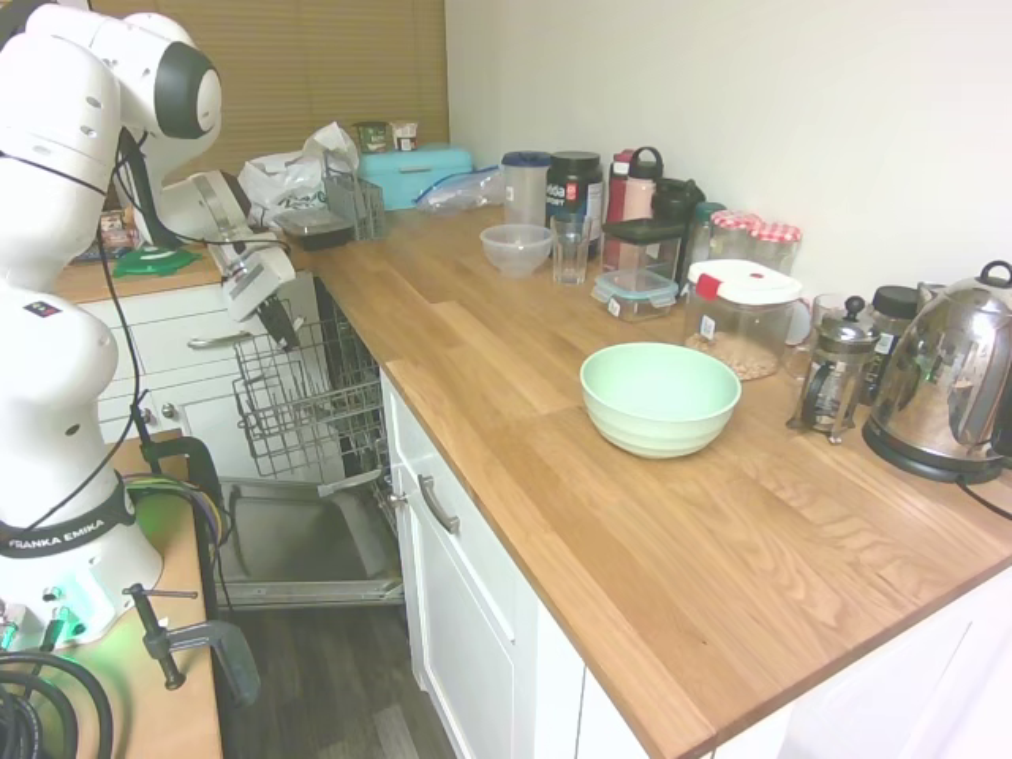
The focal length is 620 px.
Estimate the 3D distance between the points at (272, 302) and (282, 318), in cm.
3.4
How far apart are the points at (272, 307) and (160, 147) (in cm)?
35.1
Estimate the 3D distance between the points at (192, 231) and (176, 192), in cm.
6.6
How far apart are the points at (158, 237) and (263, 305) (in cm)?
21.2
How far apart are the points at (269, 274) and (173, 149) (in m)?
0.277
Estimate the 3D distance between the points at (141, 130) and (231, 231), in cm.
29.9
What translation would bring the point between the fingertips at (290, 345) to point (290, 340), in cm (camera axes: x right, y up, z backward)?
0.3, 0.8, 1.0
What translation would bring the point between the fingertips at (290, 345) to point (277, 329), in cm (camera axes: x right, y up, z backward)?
-1.9, 2.9, 1.4
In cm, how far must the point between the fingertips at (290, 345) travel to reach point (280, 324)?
4.4
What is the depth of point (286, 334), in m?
1.168
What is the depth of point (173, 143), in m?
0.862
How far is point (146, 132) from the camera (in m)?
0.835
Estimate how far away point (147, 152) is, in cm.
86.6
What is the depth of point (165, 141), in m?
0.854
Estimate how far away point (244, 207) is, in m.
1.081
